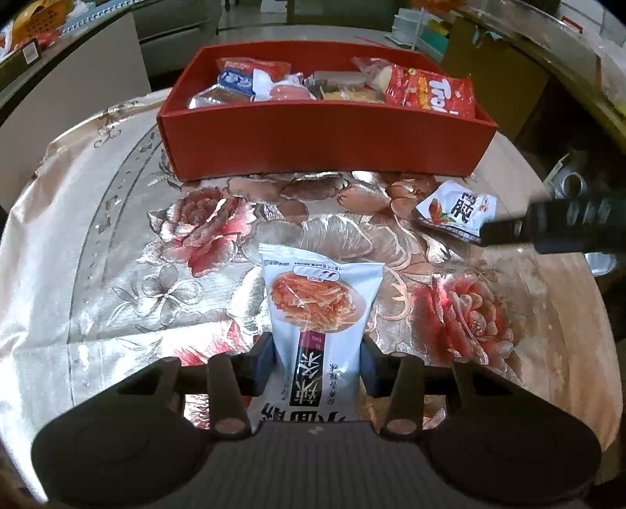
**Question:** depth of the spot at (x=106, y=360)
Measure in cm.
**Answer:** 15.1 centimetres.

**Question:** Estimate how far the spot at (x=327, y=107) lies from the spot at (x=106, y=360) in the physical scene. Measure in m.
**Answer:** 0.233 metres.

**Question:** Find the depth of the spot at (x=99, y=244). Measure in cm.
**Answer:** 18.9 centimetres.

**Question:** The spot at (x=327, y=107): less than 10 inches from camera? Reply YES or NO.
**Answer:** YES.

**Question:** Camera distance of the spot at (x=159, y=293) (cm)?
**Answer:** 17.7 centimetres.

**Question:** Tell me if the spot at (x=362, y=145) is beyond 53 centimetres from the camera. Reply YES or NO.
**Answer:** NO.

